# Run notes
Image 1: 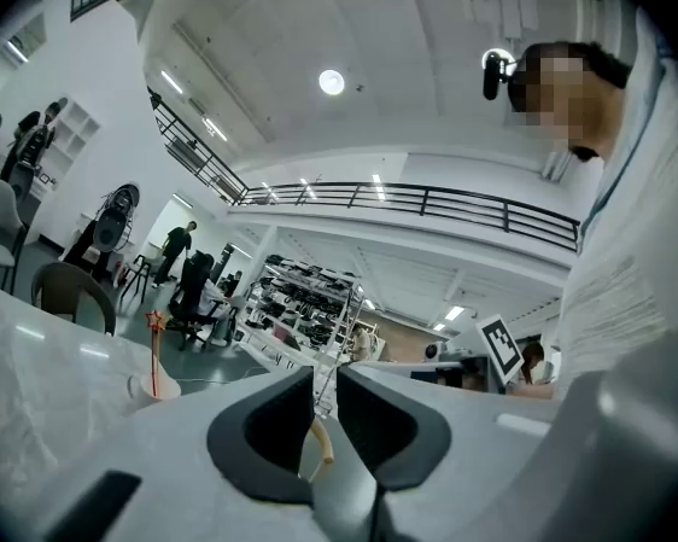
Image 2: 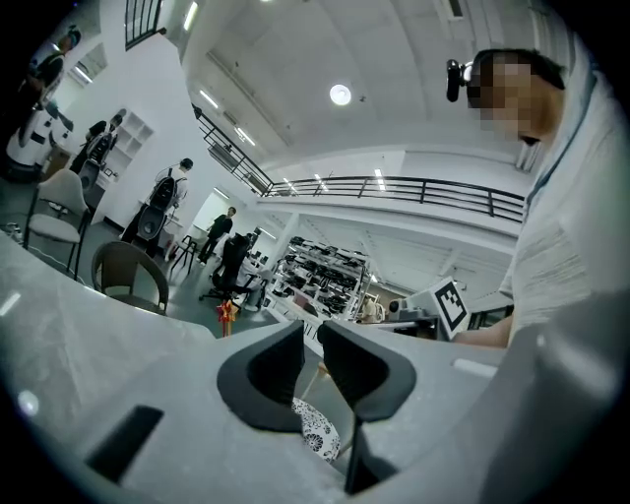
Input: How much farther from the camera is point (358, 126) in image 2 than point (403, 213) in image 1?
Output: 3 feet
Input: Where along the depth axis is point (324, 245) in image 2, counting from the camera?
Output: ~10 feet
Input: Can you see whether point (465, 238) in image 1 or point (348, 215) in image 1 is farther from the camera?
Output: Point (348, 215) in image 1
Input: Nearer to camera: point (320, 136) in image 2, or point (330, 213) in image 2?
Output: Point (330, 213) in image 2
